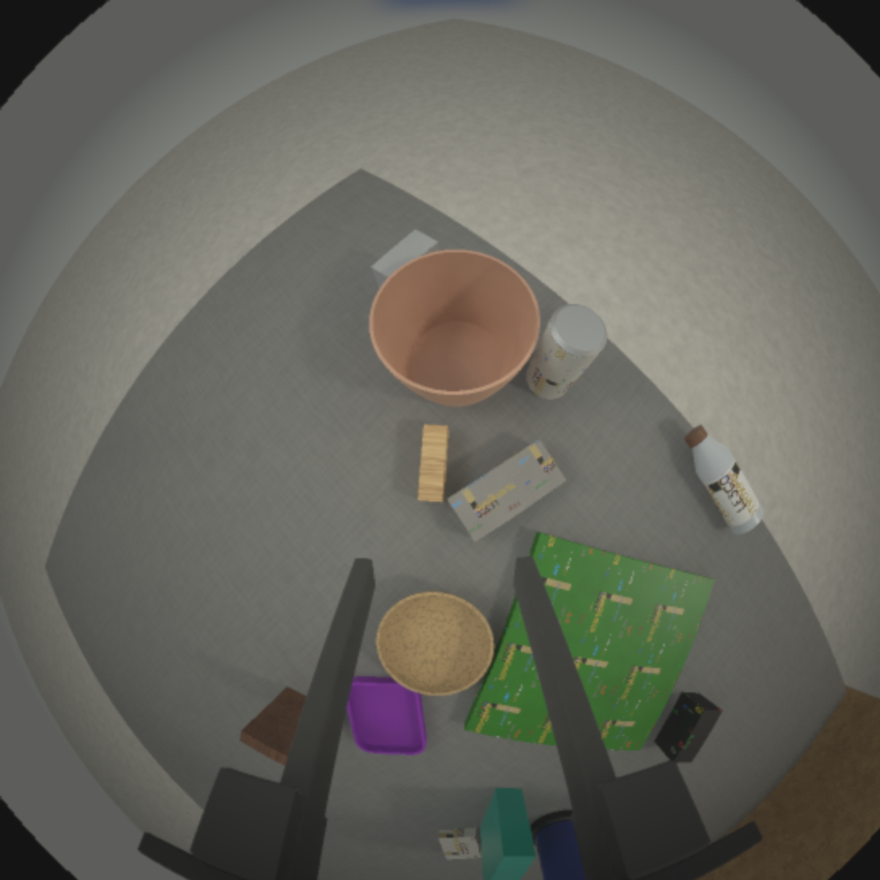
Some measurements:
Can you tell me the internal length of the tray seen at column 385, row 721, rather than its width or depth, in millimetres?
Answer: ~107 mm
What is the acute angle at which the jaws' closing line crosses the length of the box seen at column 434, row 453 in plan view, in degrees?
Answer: ~85 deg
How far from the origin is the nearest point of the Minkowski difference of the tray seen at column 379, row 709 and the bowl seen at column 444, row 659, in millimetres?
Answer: ~10 mm
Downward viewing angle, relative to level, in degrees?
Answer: ~79 deg
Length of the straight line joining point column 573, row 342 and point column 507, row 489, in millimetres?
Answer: ~159 mm
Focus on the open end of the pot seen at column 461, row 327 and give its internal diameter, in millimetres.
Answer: ~150 mm
